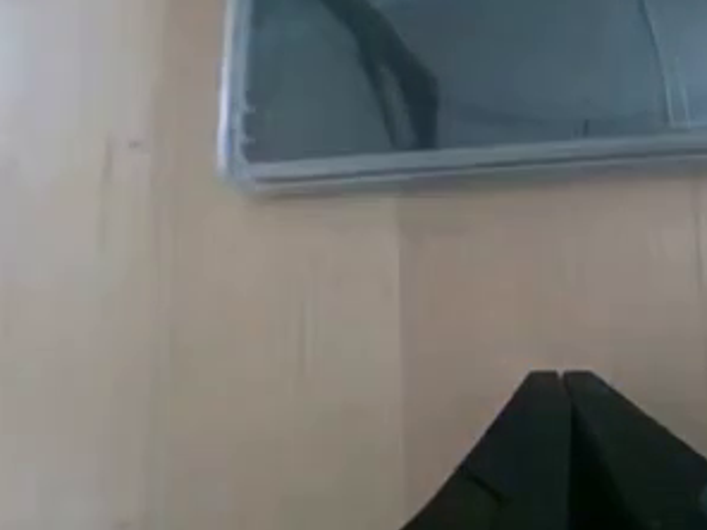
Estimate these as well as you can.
Query: Say whether pixel (x=380, y=409) is located less than 5cm from the camera that shot this. Write 1 for yes and 0 for no.
Result: 0
Query: Find the distance between pixel (x=208, y=10) and the camera. Tell me briefly.
Result: The picture puts pixel (x=208, y=10) at a depth of 14.5cm.
Query: Please tell me whether pixel (x=650, y=17) or pixel (x=17, y=492) is farther from the camera. Answer in a sentence.
Result: Given pixel (x=650, y=17) and pixel (x=17, y=492), the farther one from the lens is pixel (x=17, y=492).
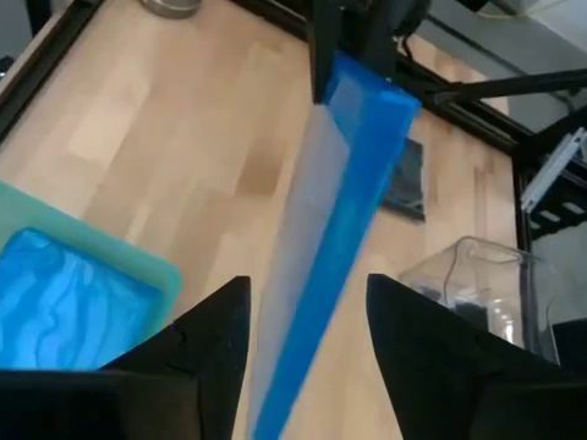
Query: Say whether pixel (x=582, y=190) is located less than 200cm from the camera that shot this. Write 1 for yes and 0 for no.
Result: 1
Query: Find the distance between pixel (x=276, y=120) and the camera. Tell me briefly.
Result: The picture puts pixel (x=276, y=120) at a depth of 55.8cm.
Query: Please tell me whether pixel (x=193, y=105) or pixel (x=190, y=347) is farther from the camera. Answer in a sentence.
Result: Given pixel (x=193, y=105) and pixel (x=190, y=347), the farther one from the lens is pixel (x=193, y=105).
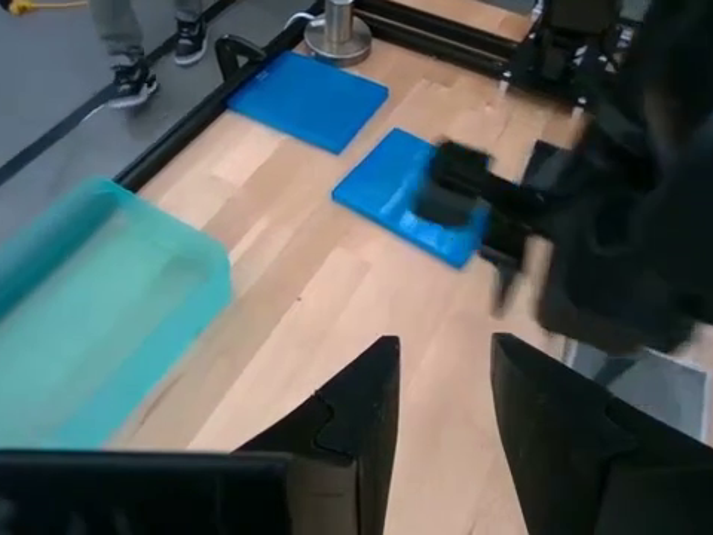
Query: Say whether pixel (x=302, y=425) is located less than 10cm from the camera that shot this. Write 1 for yes and 0 for no.
Result: 1
Query: Find the distance between pixel (x=222, y=376) and the camera. Tell me briefly.
Result: The picture puts pixel (x=222, y=376) at a depth of 45.8cm.
Query: Please tell me whether pixel (x=355, y=219) or pixel (x=563, y=459) is farther from the camera. Answer in a sentence.
Result: Given pixel (x=355, y=219) and pixel (x=563, y=459), the farther one from the lens is pixel (x=355, y=219).
